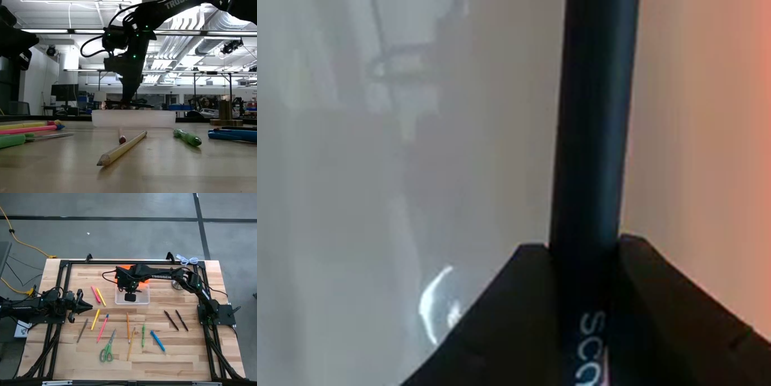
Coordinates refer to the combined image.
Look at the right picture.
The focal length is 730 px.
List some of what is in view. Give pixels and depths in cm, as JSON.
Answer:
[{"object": "dark pen", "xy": [592, 144], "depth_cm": 9.4}]

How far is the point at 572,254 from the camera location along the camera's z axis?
9.7cm

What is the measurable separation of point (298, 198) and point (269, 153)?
0.46 inches

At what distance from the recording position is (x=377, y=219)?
16.3 centimetres

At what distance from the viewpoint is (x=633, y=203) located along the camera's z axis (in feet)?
0.55

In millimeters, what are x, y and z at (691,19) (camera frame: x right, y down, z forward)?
(40, -39, 161)

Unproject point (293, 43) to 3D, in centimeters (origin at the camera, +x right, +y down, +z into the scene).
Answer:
(-4.8, -3.2, 15.4)

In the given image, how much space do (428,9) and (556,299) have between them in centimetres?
8.5

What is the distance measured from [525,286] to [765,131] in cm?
9.8

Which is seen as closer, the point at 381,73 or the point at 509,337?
the point at 509,337

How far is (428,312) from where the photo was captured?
0.553 ft

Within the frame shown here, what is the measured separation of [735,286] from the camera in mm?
171

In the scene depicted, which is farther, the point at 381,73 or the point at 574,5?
the point at 381,73

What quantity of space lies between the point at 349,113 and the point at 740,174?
89mm

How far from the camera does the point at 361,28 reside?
0.15 metres

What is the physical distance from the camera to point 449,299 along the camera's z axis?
0.552 ft

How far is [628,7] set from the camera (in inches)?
3.56

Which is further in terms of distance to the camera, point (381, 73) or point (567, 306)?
point (381, 73)
